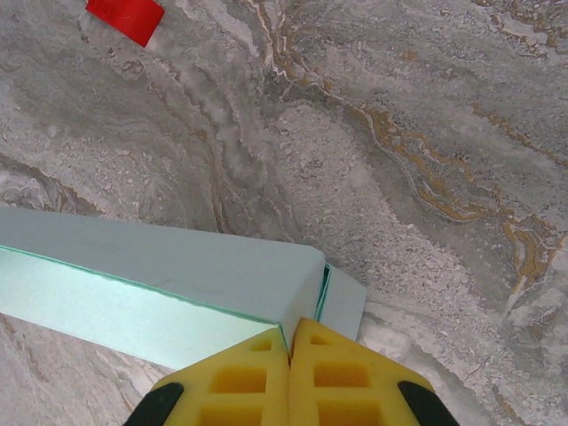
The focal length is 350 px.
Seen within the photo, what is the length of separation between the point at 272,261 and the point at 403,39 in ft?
0.547

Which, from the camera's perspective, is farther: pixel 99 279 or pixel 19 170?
pixel 19 170

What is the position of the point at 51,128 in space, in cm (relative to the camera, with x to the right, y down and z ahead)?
(-20.0, -7.3, 29.5)

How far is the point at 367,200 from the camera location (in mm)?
199

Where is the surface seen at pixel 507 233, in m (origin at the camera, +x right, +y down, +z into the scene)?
(0.112, 0.010, 0.174)

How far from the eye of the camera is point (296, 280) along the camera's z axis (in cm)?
9.2

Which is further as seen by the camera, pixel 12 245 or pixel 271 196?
pixel 271 196

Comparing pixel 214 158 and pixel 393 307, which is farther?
pixel 214 158

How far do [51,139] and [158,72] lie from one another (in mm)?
119

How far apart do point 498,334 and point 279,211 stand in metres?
0.135

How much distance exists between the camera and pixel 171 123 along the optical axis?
0.824 feet

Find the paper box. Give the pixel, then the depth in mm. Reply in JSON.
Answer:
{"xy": [178, 257], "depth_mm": 106}

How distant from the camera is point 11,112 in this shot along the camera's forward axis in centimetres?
31.4

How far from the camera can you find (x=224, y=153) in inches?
9.21

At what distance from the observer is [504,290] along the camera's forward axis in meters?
0.173

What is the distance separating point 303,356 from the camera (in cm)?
7.4

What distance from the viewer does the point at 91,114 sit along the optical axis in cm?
27.9

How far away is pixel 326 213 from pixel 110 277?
13.3 centimetres
